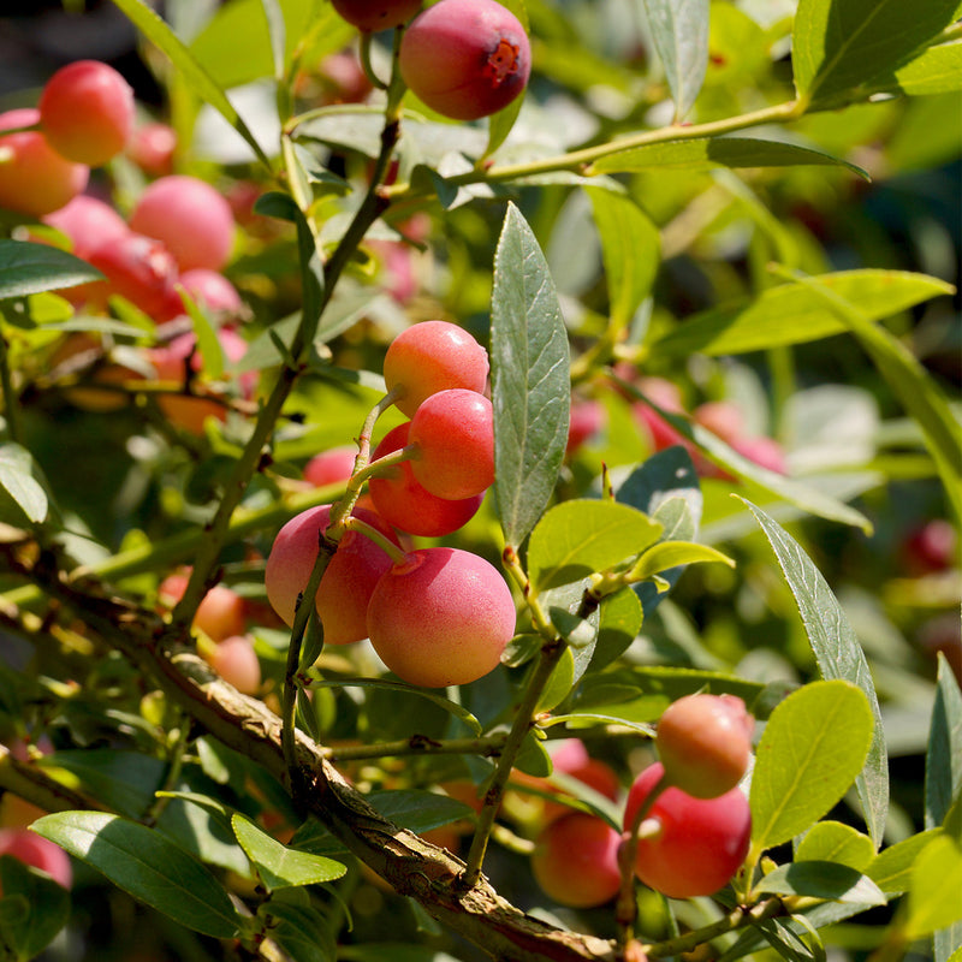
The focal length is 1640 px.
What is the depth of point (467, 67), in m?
0.171
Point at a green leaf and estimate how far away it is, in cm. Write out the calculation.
Position in the image: (527, 378)
Endpoints: (512, 205), (524, 536)
Size in pixels = √((524 - 512)² + (536 - 205)²) = 331 px
Real size ≈ 3.1 cm
Distance from the camera = focal length × real size / size in pixels = 1640 × 3.1 / 331 = 15.4 cm
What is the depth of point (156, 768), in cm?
19.1
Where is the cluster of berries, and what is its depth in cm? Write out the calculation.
Position in the image: (413, 498)
Endpoints: (391, 667), (445, 321)
Size in pixels = √((445 - 391)² + (667 - 321)²) = 350 px
Real size ≈ 3.3 cm
Distance from the camera = focal length × real size / size in pixels = 1640 × 3.3 / 350 = 15.5 cm
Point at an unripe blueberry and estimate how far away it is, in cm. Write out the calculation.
Position in the image: (440, 617)
Endpoints: (368, 633), (514, 603)
Size in pixels = √((514 - 368)² + (633 - 603)²) = 149 px
Real size ≈ 1.4 cm
Distance from the camera = focal length × real size / size in pixels = 1640 × 1.4 / 149 = 15.4 cm
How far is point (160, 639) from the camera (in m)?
0.187
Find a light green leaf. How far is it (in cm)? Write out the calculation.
Position in the image: (835, 658)
Endpoints: (746, 502), (880, 841)
Size in pixels = √((880 - 746)² + (841 - 502)²) = 365 px
Real size ≈ 3.6 cm
Distance from the camera = focal length × real size / size in pixels = 1640 × 3.6 / 365 = 16.2 cm
